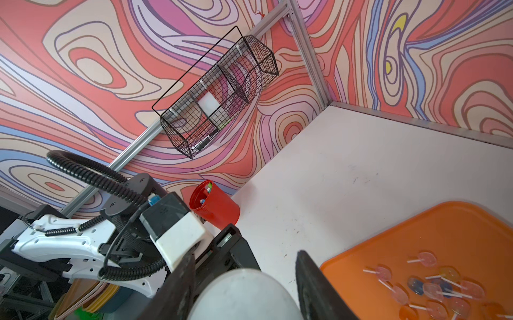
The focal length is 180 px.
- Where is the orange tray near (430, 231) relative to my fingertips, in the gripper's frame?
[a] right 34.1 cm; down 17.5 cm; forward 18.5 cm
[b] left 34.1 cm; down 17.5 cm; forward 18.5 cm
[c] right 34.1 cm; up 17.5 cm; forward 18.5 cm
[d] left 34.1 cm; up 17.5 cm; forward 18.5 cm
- a
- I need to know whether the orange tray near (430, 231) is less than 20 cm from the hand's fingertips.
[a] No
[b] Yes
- a
